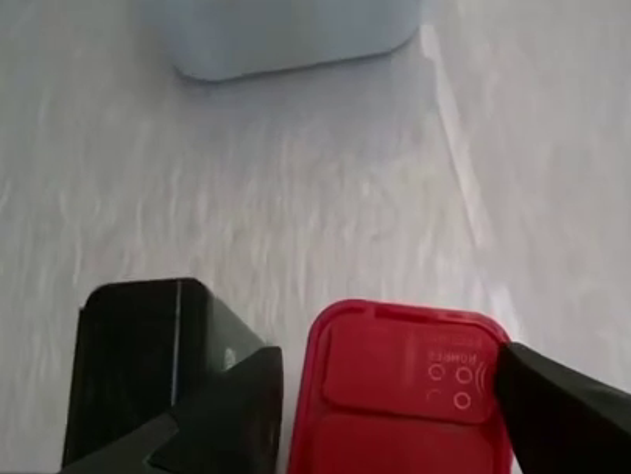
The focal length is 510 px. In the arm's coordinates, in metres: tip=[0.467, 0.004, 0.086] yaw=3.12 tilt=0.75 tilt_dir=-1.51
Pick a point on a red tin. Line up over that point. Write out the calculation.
Red tin: at (399, 437)
Going straight down, the gripper lands at: (397, 372)
Offset right in the picture ≈ -0.001 m
Offset up in the picture ≈ -0.014 m
Picture right, in the arm's axes = (cos(yaw), sin(yaw)) = (cos(3.12), sin(3.12)) = (-1.000, 0.022)
Picture up, in the arm's axes = (-sin(yaw), cos(yaw)) = (-0.022, -1.000)
Move = offset right · picture right + offset up · picture up = -0.001 · (-1.000, 0.022) + (-0.014) · (-0.022, -1.000) = (0.001, 0.014) m
Target = tip + move = (0.467, 0.004) + (0.001, 0.014) = (0.468, 0.018) m
Distance to move = √(0.001² + 0.014²) = 0.014 m
Lined up already (within 0.02 m)? 0.014 < 0.02, so yes
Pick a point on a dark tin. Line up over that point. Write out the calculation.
Dark tin: at (147, 367)
Going straight down, the gripper lands at: (397, 372)
Offset right in the picture ≈ -0.057 m
Offset up in the picture ≈ 0.002 m
Picture right, in the arm's axes = (cos(yaw), sin(yaw)) = (cos(3.12), sin(3.12)) = (-1.000, 0.022)
Picture up, in the arm's axes = (-sin(yaw), cos(yaw)) = (-0.022, -1.000)
Move = offset right · picture right + offset up · picture up = -0.057 · (-1.000, 0.022) + 0.002 · (-0.022, -1.000) = (0.057, -0.003) m
Target = tip + move = (0.467, 0.004) + (0.057, -0.003) = (0.524, 0.001) m
Distance to move = √(0.057² + (-0.003)²) = 0.057 m
Lined up already (within 0.02 m)? 0.057 ≥ 0.02, so no
